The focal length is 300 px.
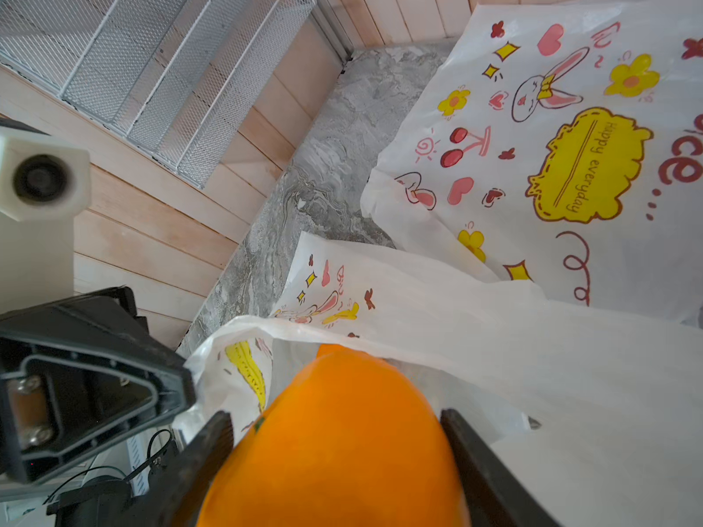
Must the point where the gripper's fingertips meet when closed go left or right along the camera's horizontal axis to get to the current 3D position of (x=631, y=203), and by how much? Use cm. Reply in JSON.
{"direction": "right", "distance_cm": 21.2}

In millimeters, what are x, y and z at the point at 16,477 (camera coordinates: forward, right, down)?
(113, -136, 81)

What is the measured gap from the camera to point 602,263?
230 millimetres

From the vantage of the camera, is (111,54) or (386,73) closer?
(111,54)

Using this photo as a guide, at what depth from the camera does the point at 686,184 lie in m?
0.22

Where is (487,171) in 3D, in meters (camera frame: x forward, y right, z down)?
(0.303, 0.137, -0.087)

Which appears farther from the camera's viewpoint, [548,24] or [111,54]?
[111,54]

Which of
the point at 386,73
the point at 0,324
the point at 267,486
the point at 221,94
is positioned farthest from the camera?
the point at 386,73

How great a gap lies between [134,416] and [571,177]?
1.094ft

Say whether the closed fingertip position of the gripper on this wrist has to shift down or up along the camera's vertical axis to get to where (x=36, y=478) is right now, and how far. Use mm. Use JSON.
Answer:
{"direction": "down", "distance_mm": 30}

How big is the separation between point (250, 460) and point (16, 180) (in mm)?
134

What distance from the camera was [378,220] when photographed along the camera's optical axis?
36.7 centimetres

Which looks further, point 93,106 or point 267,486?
point 93,106

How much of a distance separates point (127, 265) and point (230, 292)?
0.19 metres

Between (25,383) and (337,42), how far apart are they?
66.7 cm

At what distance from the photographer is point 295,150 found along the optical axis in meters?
0.64

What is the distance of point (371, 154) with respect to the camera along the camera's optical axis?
1.502ft

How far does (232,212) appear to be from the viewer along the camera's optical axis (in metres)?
0.61

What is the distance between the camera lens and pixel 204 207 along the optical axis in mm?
570

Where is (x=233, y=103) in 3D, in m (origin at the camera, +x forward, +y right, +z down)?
(0.445, -0.185, -0.231)

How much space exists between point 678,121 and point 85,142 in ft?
2.23

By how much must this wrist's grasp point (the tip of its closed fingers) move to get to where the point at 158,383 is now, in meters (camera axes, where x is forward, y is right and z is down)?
(0.020, -0.074, -0.004)

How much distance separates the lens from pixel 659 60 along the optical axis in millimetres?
253

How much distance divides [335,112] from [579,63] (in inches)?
14.71

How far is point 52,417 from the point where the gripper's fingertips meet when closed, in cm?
12.3

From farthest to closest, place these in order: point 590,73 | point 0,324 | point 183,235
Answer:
1. point 183,235
2. point 590,73
3. point 0,324

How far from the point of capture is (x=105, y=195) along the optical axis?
18.34 inches
